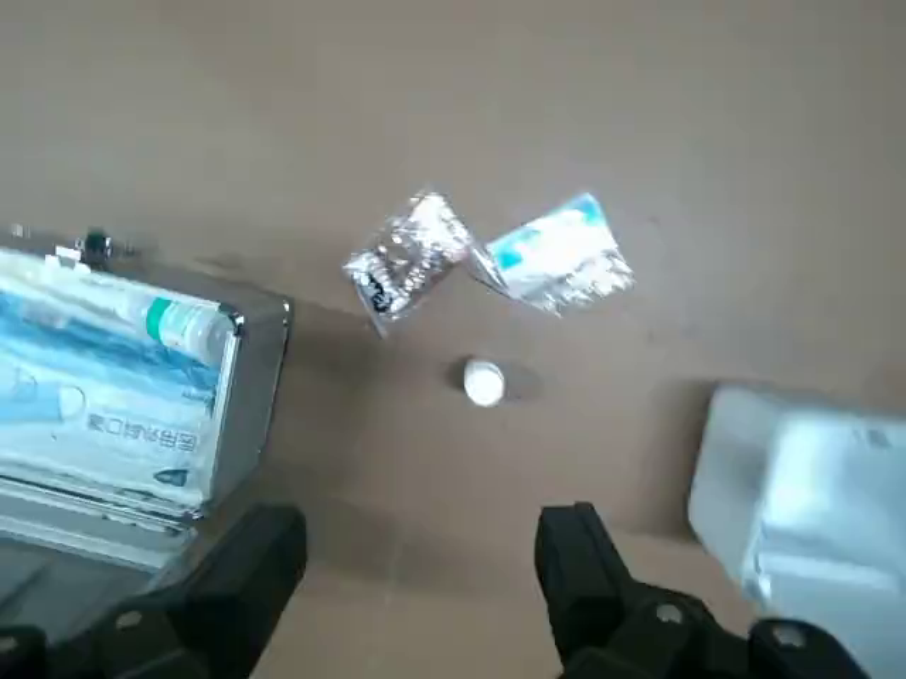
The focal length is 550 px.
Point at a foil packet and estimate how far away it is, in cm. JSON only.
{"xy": [422, 241], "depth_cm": 47.3}
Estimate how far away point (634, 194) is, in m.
0.463
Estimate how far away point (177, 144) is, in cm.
46.5
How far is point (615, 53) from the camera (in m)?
0.446
